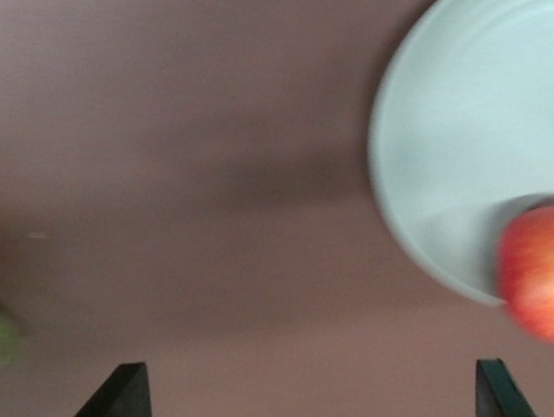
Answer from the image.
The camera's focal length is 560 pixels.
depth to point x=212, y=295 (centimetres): 41.8
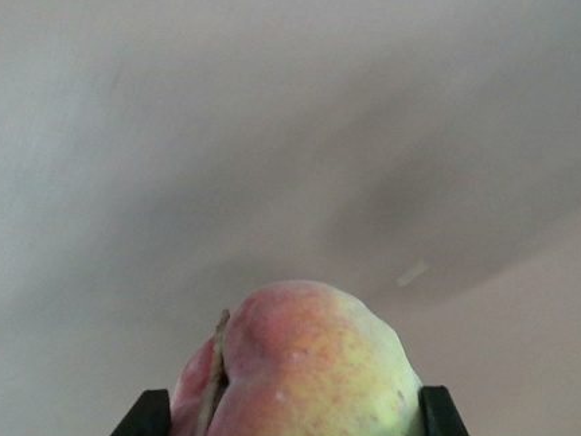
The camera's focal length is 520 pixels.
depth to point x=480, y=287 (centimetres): 23.8
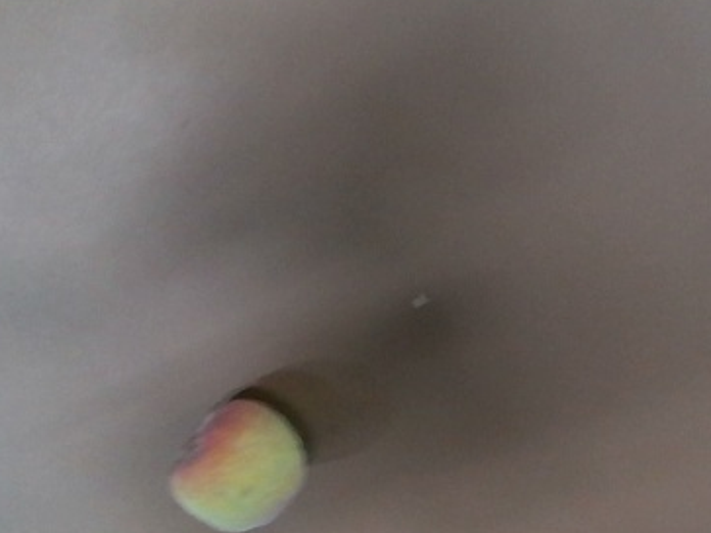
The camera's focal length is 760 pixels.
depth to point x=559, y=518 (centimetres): 46.6
